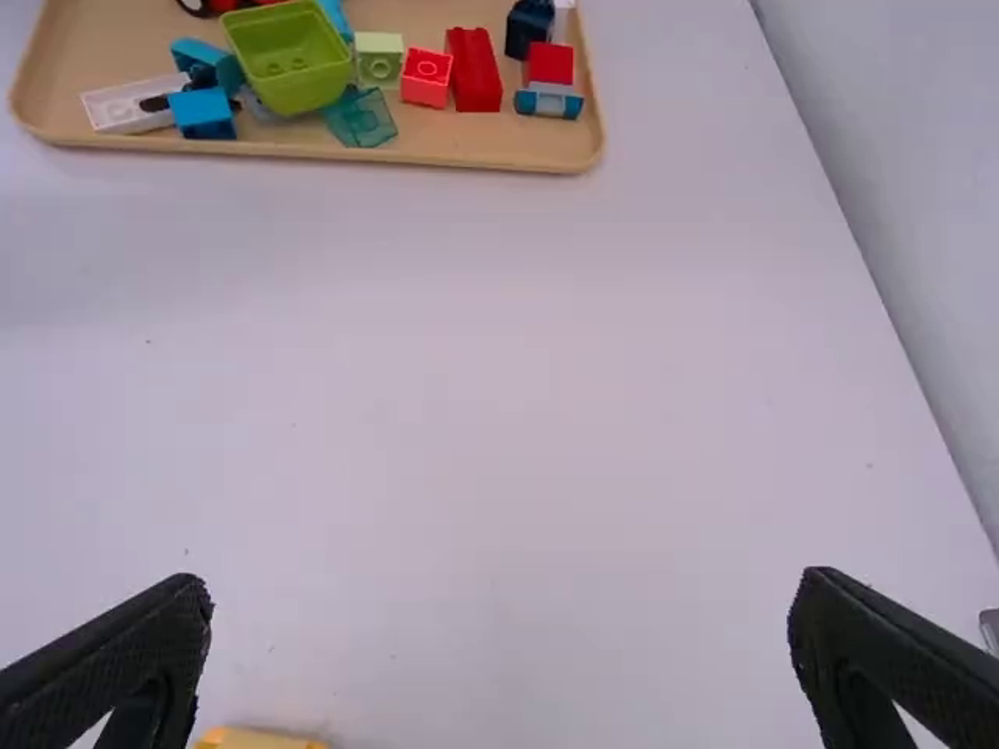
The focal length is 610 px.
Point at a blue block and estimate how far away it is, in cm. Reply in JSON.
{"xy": [203, 113], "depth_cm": 36.0}
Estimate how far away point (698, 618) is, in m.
0.309
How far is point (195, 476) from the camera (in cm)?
30.0
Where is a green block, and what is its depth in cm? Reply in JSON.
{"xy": [380, 50], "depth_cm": 40.4}
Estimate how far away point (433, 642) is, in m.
0.285
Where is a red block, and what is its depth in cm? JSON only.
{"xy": [476, 85], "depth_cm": 42.3}
